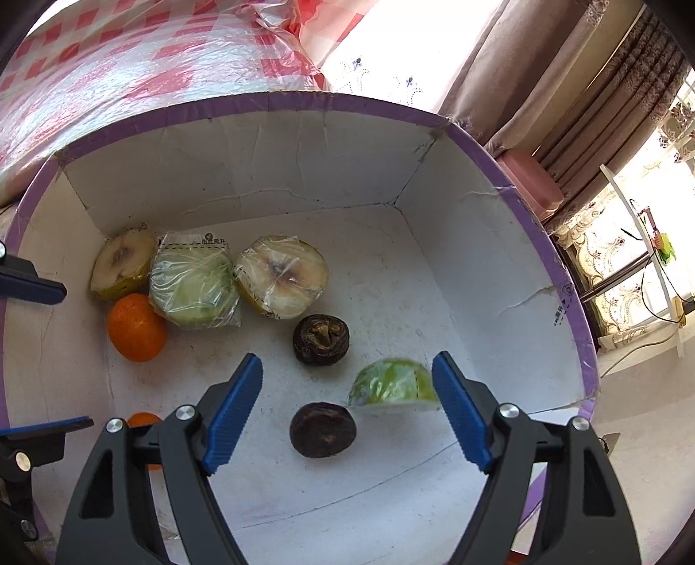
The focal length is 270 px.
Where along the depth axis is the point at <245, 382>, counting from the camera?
Roughly 3.7 inches

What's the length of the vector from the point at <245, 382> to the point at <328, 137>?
Roughly 6.7 inches

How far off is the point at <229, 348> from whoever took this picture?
Roughly 6.8 inches

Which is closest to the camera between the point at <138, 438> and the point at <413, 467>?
The point at <138, 438>

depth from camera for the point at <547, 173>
Roughly 32.0 inches

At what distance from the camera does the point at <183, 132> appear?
Roughly 5.1 inches

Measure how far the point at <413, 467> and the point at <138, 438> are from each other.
Roughly 7.2 inches

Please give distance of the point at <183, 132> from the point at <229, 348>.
Roughly 5.9 inches

